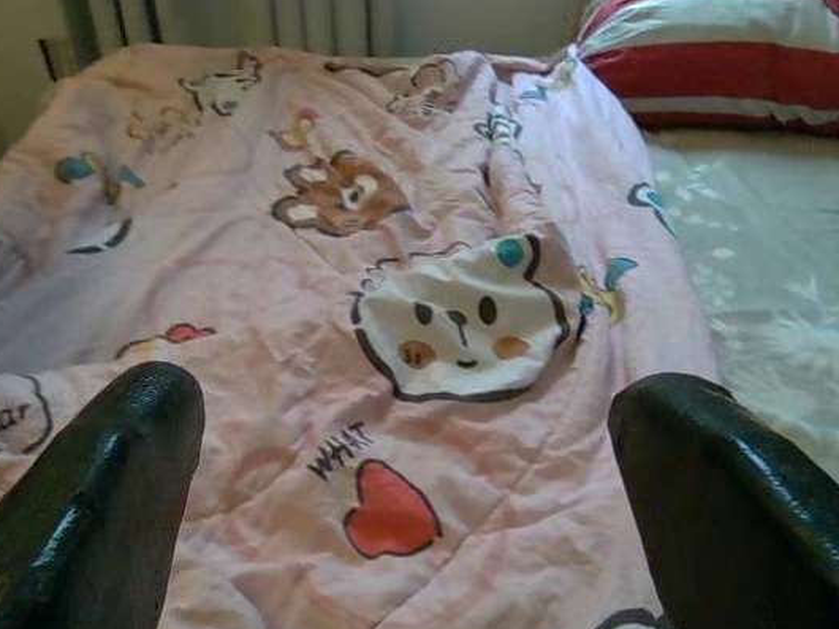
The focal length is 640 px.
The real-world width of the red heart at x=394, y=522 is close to 6.0 centimetres.
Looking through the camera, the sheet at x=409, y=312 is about 55.9 centimetres away.
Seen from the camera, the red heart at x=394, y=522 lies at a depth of 44.4 centimetres.
